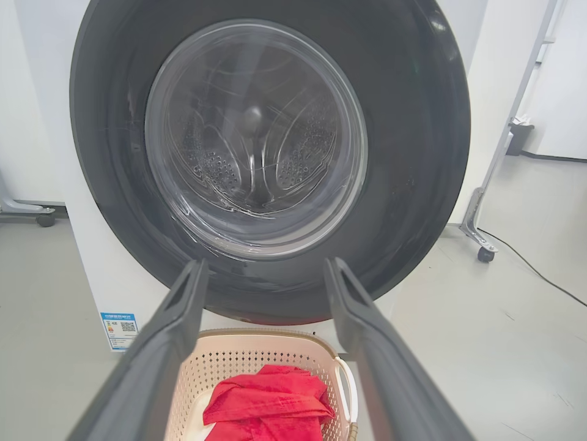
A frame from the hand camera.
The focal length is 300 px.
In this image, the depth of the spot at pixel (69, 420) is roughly 42.9 cm.
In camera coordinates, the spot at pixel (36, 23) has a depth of 28.4 cm.
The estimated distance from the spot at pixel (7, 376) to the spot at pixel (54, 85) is 50.8 cm.
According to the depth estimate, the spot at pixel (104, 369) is 51.5 cm from the camera.
